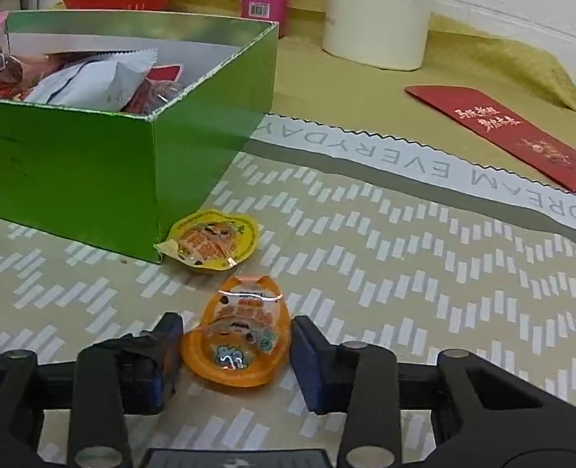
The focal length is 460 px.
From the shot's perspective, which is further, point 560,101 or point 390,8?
point 560,101

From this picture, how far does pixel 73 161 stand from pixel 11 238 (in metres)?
0.063

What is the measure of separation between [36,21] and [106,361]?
1.314ft

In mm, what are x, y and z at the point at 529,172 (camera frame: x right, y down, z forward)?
(190, -45, 324)

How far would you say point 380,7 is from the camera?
476 millimetres

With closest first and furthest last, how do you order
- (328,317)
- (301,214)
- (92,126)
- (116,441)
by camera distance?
(116,441)
(92,126)
(328,317)
(301,214)

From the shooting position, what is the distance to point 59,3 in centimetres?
71.2

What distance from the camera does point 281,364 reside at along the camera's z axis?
14.7cm

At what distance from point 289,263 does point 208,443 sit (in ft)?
0.316

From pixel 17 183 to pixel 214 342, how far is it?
12.6cm

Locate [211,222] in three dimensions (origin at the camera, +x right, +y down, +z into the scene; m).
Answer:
(-0.034, -0.005, 0.201)

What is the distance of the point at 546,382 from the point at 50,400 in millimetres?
180

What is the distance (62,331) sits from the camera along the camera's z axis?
161 millimetres

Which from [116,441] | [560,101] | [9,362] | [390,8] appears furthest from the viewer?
[560,101]

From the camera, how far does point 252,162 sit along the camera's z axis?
285 mm

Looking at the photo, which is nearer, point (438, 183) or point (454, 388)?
point (454, 388)

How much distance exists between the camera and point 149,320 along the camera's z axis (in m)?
0.174

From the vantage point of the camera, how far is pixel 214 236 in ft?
0.633

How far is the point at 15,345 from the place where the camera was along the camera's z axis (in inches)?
5.95

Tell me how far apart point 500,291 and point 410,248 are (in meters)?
0.051

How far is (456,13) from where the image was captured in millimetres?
554

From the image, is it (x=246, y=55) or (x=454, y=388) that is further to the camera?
(x=246, y=55)

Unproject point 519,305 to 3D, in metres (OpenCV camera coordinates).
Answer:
(0.112, 0.035, 0.201)
